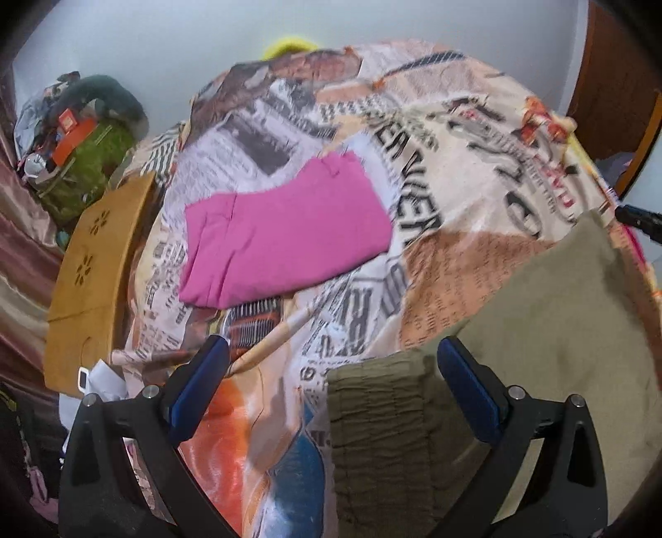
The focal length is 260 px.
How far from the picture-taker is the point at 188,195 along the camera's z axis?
0.35 m

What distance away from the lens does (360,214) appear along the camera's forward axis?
0.836 ft

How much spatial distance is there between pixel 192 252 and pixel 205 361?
0.24 meters

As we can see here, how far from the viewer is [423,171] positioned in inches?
9.38

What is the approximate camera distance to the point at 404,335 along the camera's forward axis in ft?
0.60

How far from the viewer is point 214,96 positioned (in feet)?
1.40

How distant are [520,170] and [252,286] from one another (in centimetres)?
33.9

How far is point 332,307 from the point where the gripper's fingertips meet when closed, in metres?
0.09

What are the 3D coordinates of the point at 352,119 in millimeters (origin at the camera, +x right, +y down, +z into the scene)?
(34, -247, 377)

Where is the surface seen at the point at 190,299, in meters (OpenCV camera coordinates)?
(-0.156, 0.036, 0.245)

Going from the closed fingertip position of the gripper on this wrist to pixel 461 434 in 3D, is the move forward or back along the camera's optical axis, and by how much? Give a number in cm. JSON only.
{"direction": "back", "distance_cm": 3.4}

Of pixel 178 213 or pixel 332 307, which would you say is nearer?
pixel 332 307

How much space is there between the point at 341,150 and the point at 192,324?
0.29 meters

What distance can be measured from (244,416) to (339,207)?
23.5 cm

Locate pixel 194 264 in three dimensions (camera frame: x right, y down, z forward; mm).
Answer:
(-165, -3, 273)

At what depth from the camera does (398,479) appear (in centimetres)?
9.1

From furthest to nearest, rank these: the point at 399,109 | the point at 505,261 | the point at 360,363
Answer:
the point at 399,109, the point at 505,261, the point at 360,363

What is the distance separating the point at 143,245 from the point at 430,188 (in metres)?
0.50

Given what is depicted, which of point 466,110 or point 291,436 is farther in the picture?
point 466,110

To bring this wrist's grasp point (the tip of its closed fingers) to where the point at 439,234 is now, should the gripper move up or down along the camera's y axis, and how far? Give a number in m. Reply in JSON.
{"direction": "up", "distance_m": 0.062}

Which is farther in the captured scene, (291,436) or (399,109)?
(399,109)

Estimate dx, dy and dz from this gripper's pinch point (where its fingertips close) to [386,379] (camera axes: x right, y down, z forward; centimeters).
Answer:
(3.1, 2.9, 0.0)

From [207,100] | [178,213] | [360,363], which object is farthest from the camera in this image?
[207,100]

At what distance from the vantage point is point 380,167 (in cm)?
29.1

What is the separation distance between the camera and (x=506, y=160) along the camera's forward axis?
0.761 ft

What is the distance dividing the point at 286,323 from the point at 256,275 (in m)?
0.07

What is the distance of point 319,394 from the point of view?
0.18 meters
